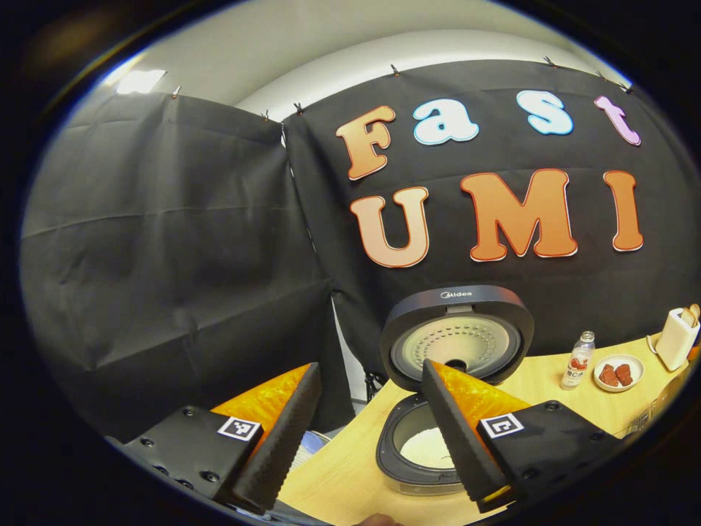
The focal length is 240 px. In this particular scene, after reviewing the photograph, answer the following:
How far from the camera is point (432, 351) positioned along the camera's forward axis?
1.130 feet

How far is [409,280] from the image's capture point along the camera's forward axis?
2.966 ft

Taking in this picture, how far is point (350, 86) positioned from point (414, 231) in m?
0.93

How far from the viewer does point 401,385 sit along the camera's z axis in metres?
0.38

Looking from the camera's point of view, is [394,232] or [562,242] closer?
[562,242]

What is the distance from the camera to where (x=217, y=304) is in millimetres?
618

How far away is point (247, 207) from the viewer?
824 mm

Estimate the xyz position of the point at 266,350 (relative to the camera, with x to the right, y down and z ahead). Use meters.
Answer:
(-0.307, 0.358, 0.756)

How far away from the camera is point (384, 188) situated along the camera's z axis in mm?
873

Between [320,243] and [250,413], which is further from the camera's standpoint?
[320,243]

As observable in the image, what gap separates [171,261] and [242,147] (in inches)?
25.92

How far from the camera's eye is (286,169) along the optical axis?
43.34 inches

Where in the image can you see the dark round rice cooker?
(420, 456)

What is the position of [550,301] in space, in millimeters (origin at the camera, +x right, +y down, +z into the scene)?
(627, 139, 524)

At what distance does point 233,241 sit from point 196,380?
526mm

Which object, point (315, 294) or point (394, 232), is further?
point (315, 294)

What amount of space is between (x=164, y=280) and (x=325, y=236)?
76.8 centimetres

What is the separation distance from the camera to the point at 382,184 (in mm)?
875
